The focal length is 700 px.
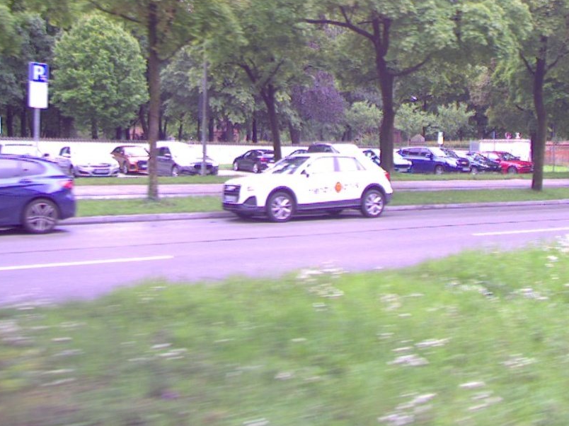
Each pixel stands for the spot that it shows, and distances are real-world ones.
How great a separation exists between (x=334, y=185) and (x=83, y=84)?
35003 millimetres

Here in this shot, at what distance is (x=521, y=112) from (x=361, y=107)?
67.7 ft

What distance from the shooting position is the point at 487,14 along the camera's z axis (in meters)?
17.9

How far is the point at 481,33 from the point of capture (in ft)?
59.1

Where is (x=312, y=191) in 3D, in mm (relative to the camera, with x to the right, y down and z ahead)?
(629, -486, 15879)

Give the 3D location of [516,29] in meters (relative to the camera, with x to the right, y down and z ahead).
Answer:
(6.60, -5.03, 19.56)

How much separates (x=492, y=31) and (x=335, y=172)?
6025 mm

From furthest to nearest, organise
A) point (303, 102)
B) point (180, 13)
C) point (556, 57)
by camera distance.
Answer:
point (303, 102) > point (556, 57) > point (180, 13)

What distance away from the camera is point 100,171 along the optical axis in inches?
1012

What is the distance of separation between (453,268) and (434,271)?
0.70ft

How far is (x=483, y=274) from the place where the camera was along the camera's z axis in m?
6.93

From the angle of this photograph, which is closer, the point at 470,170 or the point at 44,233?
the point at 44,233

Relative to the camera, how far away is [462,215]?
54.1ft

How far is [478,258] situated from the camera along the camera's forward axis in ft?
24.6

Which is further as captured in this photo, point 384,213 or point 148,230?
point 384,213

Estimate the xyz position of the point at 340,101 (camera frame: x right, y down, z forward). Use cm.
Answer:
(585, -1139, 7324)

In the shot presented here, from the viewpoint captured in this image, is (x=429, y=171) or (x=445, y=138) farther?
(x=445, y=138)

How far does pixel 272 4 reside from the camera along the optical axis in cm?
2188

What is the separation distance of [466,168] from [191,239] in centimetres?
2358

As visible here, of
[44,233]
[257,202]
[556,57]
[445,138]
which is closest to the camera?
[44,233]

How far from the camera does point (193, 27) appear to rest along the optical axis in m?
17.2

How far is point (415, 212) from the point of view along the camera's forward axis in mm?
17345

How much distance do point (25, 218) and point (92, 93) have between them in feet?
115
